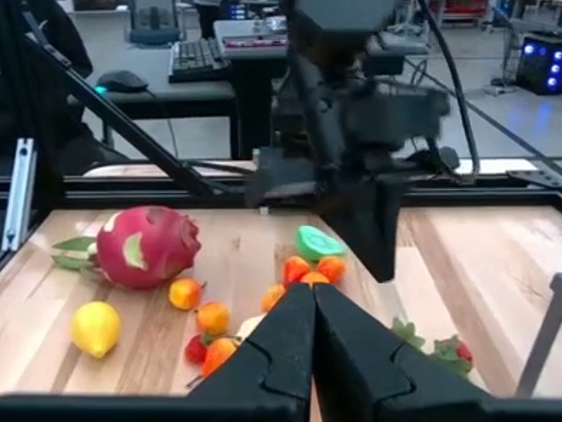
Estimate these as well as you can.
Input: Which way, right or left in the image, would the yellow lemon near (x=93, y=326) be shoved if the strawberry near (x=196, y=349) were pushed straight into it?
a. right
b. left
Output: b. left
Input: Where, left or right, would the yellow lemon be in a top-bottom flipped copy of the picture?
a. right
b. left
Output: b. left
